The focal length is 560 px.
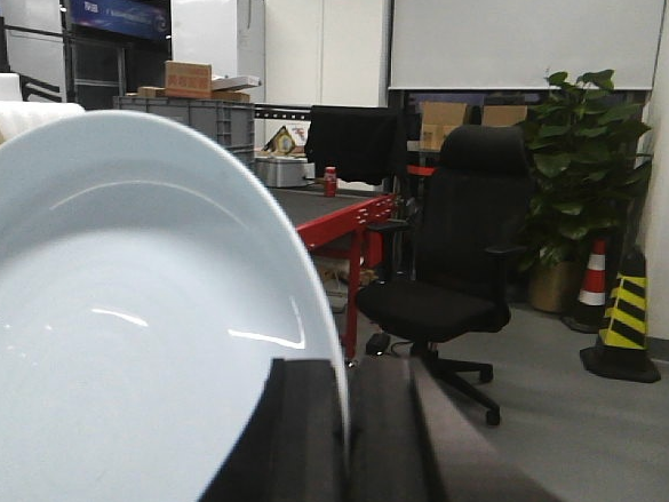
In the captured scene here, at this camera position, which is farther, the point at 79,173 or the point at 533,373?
the point at 533,373

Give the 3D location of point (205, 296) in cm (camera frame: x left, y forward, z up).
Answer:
(3.8, 17.0, -1.4)

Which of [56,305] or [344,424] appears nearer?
[344,424]

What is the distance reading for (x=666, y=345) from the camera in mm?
2648

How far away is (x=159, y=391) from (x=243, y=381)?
0.084 ft

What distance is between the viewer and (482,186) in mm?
2285

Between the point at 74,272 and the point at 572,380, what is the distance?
2631 millimetres

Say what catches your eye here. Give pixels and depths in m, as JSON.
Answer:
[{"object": "large white plate", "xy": [114, 329], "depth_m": 0.175}]

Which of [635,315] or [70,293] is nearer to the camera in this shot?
[70,293]

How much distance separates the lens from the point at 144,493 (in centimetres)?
16.2

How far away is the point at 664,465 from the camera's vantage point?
6.226ft

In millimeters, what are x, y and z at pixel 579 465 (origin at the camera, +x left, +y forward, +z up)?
(-810, 1893, -713)

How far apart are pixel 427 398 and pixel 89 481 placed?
4.51 inches

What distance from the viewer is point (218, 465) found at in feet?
0.514

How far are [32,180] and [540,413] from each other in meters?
2.314

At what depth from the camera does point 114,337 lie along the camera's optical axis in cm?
17.4

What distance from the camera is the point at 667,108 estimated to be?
268.2 centimetres

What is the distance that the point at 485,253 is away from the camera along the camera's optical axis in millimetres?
2071
